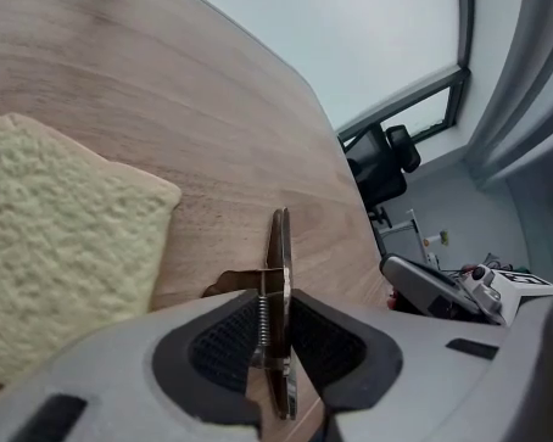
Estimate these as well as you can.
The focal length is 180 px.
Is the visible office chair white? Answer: No, the visible office chair is black.
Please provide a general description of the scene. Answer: A gripper with dark, ridged pads is positioned around a shiny metal object with a spring, above a wooden surface. A pale, textured item with a light border lies to the left. In the background, there are a black office chair, a pale wall and some electronic equipment.
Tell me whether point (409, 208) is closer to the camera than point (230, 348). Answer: No
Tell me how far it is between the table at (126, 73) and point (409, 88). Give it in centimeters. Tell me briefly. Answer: Approximately 166.0 cm.
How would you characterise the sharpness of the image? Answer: The image is rather soft, with fine detail blurred in many areas.
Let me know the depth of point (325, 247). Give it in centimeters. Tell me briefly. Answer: That's 23.8 cm.
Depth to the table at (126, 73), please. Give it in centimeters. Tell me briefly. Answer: Roughly 8.9 cm from the viewpoint.
